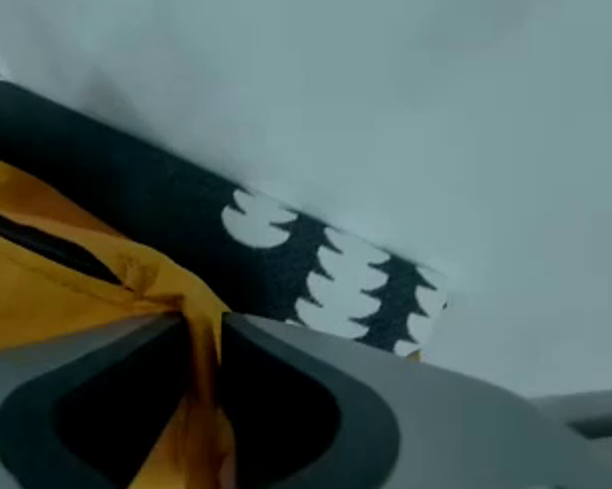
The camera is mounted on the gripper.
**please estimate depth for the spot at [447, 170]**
It's 14.3 centimetres away.

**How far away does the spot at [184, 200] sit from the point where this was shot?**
The camera is 18.5 centimetres from the spot at [184, 200].

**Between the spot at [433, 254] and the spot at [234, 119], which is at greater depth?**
My answer is the spot at [433, 254].

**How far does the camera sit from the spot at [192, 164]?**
Somewhere near 19.4 centimetres.

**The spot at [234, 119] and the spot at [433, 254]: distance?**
That's roughly 14.4 centimetres.

